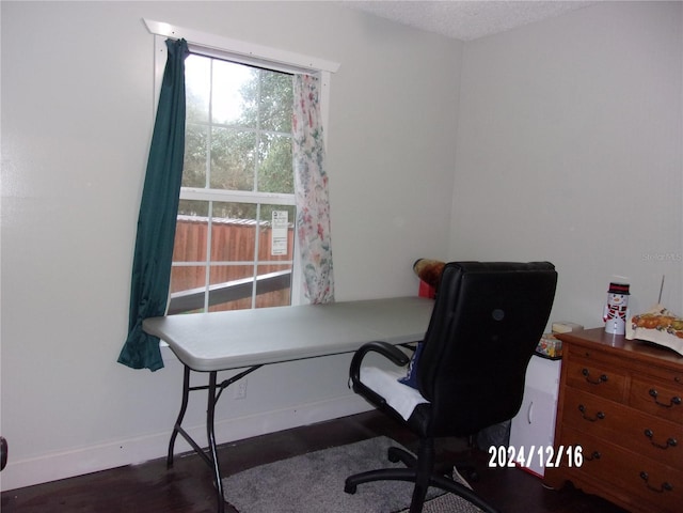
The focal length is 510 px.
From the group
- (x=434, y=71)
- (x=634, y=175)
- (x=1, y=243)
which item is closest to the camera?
(x=1, y=243)

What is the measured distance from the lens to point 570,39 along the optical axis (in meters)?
2.90

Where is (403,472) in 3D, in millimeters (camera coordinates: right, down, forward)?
(273, 946, 2232)

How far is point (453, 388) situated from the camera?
1.90m

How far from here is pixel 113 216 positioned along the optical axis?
7.71ft

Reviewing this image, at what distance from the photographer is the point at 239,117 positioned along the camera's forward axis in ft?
9.18

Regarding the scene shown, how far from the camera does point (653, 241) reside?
254 cm

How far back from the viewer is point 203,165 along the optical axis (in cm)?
272

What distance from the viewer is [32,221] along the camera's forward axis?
217cm

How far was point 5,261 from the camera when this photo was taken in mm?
2131

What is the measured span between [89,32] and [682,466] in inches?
120

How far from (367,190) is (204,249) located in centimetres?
107

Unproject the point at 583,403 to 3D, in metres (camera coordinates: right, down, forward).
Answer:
(1.11, 0.67, 2.34)

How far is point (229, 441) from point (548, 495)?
1.62 m

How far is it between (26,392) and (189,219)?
42.6 inches

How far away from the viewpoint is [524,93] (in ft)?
10.3

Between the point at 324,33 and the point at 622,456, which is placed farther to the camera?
the point at 324,33

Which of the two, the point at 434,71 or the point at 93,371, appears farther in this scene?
the point at 434,71

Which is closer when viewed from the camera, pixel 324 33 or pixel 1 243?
pixel 1 243

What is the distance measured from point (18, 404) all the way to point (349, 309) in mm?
1628

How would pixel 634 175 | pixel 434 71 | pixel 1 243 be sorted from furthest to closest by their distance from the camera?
pixel 434 71, pixel 634 175, pixel 1 243

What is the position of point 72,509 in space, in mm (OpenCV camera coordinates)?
(-1100, 1030, 2082)

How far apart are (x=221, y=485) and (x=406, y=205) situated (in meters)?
2.05
